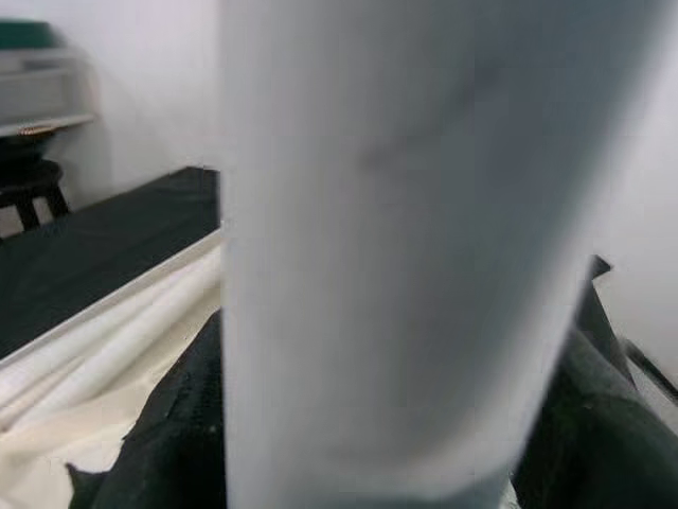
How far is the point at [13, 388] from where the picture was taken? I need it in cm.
28.1 centimeters

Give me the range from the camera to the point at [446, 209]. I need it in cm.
5.8 centimeters

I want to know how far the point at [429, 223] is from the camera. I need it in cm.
5.8 centimeters

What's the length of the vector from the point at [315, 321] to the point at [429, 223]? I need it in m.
0.022 meters

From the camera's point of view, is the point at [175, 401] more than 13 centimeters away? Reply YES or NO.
NO

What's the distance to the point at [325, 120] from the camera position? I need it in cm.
5.4 centimeters

